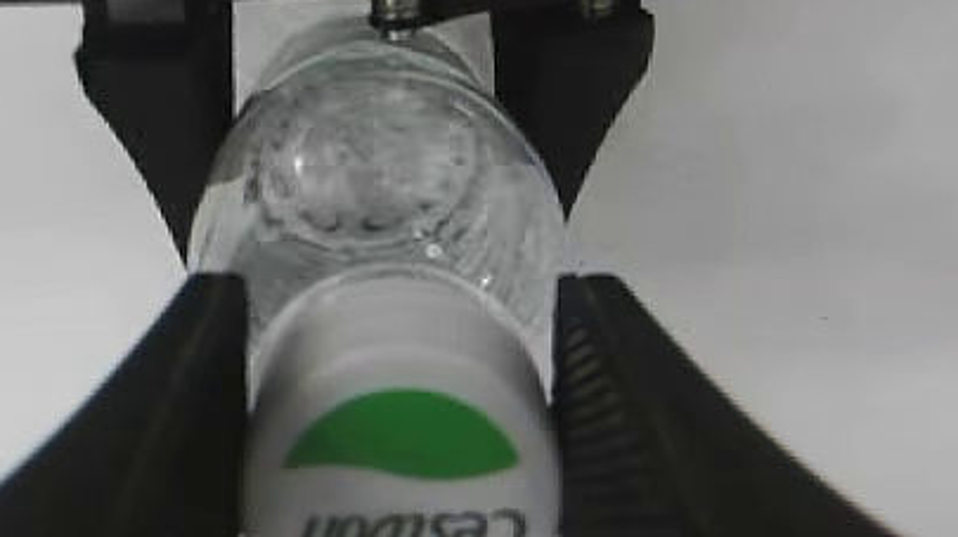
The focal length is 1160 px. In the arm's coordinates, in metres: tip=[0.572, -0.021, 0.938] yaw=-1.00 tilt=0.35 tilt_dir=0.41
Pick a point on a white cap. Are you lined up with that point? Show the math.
White cap: pixel (403, 509)
Going straight down, the gripper lands at: (406, 365)
Error right in the picture ≈ -0.001 m
Error up in the picture ≈ -0.008 m
Picture right, in the arm's axes = (cos(yaw), sin(yaw)) = (cos(-1.00), sin(-1.00)) = (0.540, -0.841)
Picture up, in the arm's axes = (-sin(yaw), cos(yaw)) = (0.841, 0.540)
Move = error right * picture right + error up * picture up = -0.001 * (0.540, -0.841) + (-0.008) * (0.841, 0.540) = (-0.007, -0.003) m
Goal = tip + move = (0.572, -0.021) + (-0.007, -0.003) = (0.565, -0.024) m
Distance to move = sqrt((-0.007)^2 + (-0.003)^2) = 0.008 m
Lined up (within 0.02 m)? 0.008 < 0.02, so yes
